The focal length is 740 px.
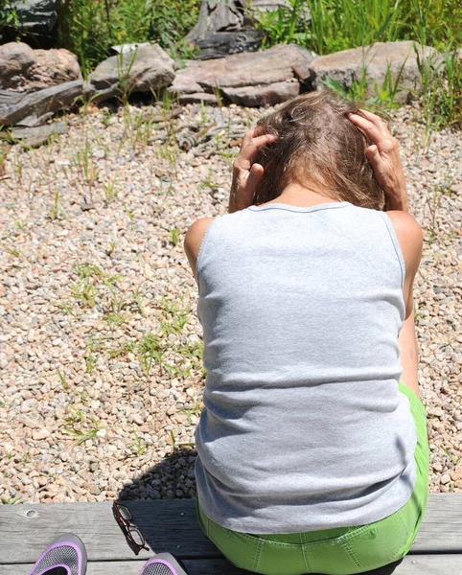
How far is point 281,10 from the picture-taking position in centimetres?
464

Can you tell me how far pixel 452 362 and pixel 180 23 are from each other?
10.7 ft

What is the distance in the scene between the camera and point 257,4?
4.92 meters

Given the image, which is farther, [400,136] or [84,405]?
[400,136]

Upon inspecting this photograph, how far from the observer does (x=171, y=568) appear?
183cm

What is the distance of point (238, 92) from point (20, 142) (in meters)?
1.22

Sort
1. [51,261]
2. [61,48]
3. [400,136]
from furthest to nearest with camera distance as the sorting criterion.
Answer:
[61,48], [400,136], [51,261]

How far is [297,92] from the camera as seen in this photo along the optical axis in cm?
424

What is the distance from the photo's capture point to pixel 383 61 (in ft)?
13.5

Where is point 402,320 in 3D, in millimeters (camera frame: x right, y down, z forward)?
(386, 75, 1673)

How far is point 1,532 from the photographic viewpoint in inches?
81.4

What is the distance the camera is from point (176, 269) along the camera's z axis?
3.22 m

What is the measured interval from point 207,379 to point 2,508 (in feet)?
2.84

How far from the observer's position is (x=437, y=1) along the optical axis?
14.4 ft

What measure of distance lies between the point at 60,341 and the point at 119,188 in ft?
3.34

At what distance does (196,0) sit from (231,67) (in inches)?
44.2

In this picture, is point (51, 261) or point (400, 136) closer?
point (51, 261)

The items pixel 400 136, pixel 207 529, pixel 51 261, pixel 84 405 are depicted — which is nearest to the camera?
pixel 207 529

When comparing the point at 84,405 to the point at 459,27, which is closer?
the point at 84,405

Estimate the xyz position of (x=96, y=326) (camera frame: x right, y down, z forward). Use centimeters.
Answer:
(-54, 16, 296)

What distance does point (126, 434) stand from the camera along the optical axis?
258 cm

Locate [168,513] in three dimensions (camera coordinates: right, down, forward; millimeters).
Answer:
(-176, 633, 2080)

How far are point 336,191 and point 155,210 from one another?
1.81 meters
